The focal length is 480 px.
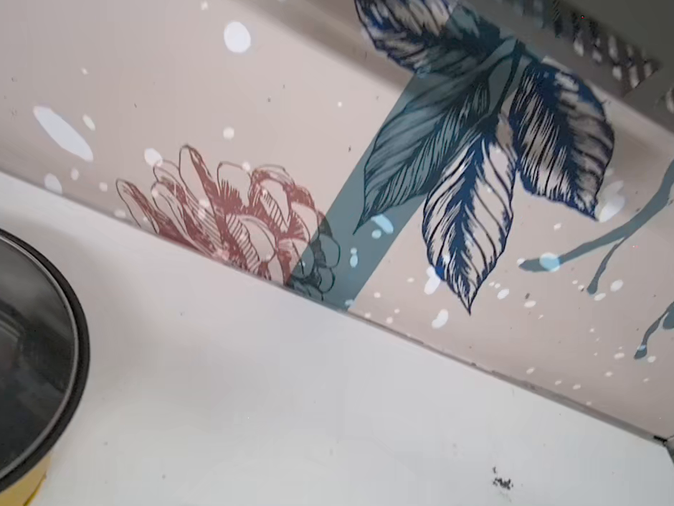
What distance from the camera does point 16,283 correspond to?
26.9cm

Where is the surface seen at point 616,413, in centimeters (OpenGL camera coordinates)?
(40.1, -22.5, -77.4)

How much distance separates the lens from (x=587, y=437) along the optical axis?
681mm

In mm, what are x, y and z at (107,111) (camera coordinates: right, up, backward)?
(-223, 127, -449)

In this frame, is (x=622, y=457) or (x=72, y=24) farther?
(x=622, y=457)

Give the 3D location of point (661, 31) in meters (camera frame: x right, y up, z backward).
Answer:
(0.149, 0.095, -0.270)

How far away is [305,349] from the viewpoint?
51.2 cm

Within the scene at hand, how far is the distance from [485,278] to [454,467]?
207mm

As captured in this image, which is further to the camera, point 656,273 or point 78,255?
point 656,273

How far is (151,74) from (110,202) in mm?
148

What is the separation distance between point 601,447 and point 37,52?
30.96 inches

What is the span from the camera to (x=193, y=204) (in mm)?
518

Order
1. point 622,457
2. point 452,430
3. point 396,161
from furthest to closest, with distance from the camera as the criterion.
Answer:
point 622,457 > point 452,430 > point 396,161

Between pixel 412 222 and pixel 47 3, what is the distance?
0.40 m

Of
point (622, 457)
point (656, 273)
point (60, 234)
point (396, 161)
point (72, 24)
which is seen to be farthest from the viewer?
point (622, 457)

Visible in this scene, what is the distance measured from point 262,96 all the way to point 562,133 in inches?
10.97

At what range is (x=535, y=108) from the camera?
48.5 centimetres

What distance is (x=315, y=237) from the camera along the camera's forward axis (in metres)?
0.56

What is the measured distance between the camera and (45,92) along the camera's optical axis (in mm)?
434

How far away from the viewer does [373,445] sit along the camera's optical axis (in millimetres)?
479

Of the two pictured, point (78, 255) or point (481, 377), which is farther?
point (481, 377)

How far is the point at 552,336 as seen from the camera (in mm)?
670

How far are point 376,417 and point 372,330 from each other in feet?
0.37
